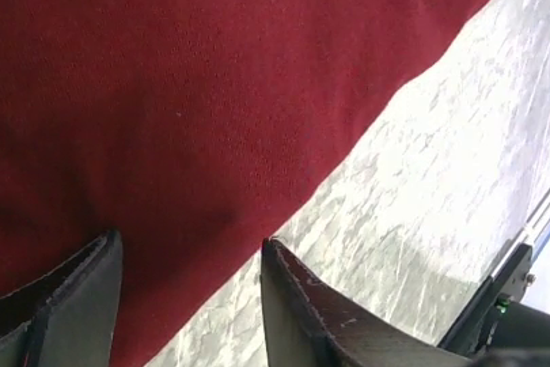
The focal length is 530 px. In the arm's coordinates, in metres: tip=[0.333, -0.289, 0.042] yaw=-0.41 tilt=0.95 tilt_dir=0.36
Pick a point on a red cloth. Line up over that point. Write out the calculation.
Red cloth: at (41, 52)
Going straight down, the gripper lands at: (184, 247)
Offset right in the image ≈ -0.039 m
Offset up in the image ≈ 0.054 m
Image right, in the arm's axes = (cos(yaw), sin(yaw)) = (cos(-0.41), sin(-0.41)) = (0.917, -0.399)
Image up, in the arm's axes = (-sin(yaw), cos(yaw)) = (0.399, 0.917)
Move = offset right · image right + offset up · image up = -0.039 · (0.917, -0.399) + 0.054 · (0.399, 0.917) = (-0.014, 0.065) m
Target = tip + move = (0.333, -0.289) + (-0.014, 0.065) = (0.319, -0.224) m
Length of the move = √((-0.014)² + 0.065²) = 0.066 m
Lined up before the move (within 0.02 m)? 0.066 ≥ 0.02, so no
